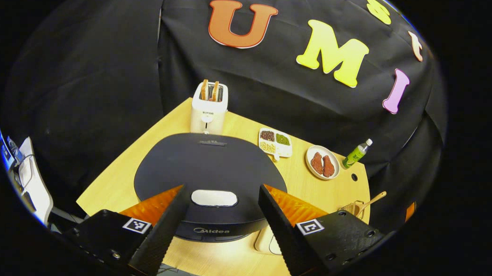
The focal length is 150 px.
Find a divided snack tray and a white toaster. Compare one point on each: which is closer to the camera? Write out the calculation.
Divided snack tray: pixel (275, 140), depth ~ 60.5 cm
White toaster: pixel (208, 106), depth ~ 45.6 cm
Depths: 45.6 < 60.5
Answer: white toaster
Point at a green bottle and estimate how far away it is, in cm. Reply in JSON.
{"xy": [355, 153], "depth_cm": 48.1}
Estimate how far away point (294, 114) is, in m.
0.71
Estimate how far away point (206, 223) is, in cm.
12.0
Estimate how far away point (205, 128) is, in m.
0.48
